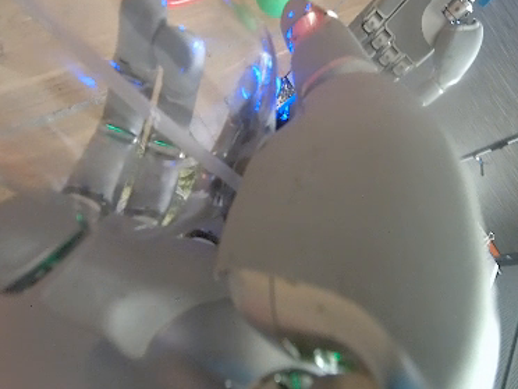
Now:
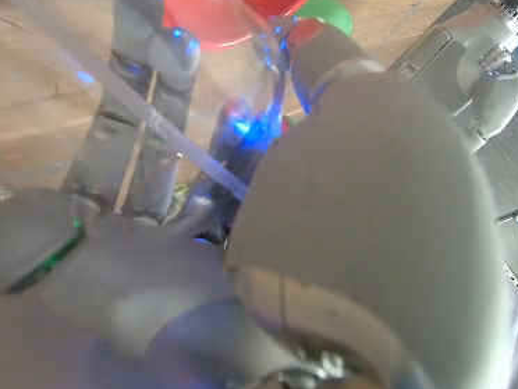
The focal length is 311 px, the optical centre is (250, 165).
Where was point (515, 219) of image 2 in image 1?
[475, 158]
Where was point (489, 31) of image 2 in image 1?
out of view
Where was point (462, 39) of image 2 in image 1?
out of view
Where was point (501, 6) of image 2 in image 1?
out of view
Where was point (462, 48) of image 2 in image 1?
out of view
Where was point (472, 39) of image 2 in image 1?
out of view
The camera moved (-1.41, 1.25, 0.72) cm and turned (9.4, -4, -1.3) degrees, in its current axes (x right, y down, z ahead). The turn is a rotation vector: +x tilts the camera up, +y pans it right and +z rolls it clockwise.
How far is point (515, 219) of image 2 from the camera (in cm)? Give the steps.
Same point in image 1: (475, 158)
Lens distortion: small
Without the rotation = (475, 158) rotated by (-9.4, 4, 1.3) degrees = (512, 216)
Parallax in x = 512 - 515 = -3 px, too small to triangulate
Depth ≈ 189.6 cm
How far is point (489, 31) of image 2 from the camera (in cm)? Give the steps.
Same point in image 1: out of view, so can't triangulate
Depth ≈ 39.3 cm
